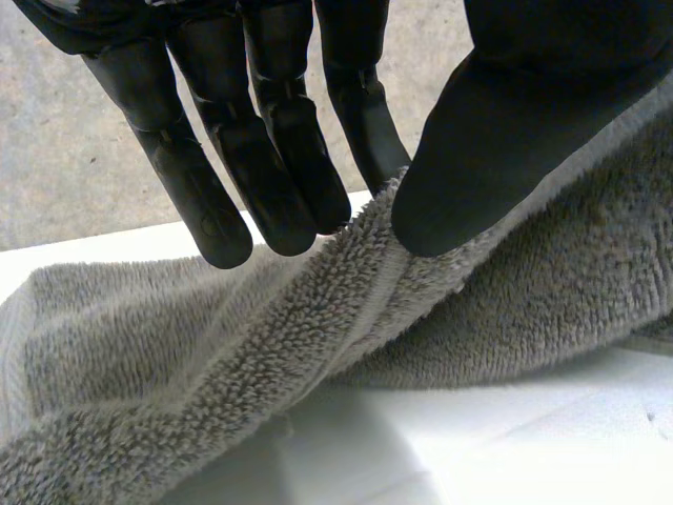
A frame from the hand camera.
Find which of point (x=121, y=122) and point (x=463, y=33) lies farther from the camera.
point (x=463, y=33)
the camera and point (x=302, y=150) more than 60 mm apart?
yes
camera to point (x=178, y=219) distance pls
around 600 mm
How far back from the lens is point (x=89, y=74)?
around 517 mm
